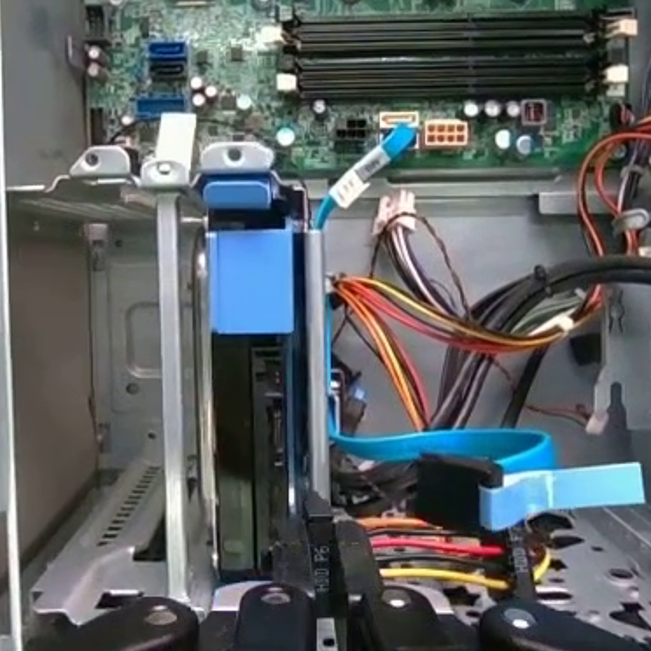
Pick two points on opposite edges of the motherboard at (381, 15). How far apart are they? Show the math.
Real size ~ 22.9 cm
Opposite edges: (86, 15), (611, 15)
Size in the image = 611 - 86 = 525 px
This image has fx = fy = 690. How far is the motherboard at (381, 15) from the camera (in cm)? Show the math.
Distance = focal length * real size / size in the image = 690 * 22.9 / 525 = 30.1 cm
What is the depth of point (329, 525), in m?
0.152
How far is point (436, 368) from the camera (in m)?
0.326
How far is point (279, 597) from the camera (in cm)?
11.4
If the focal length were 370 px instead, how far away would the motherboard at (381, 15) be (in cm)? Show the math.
Distance = focal length * real size / size in the image = 370 * 22.9 / 525 = 16.1 cm
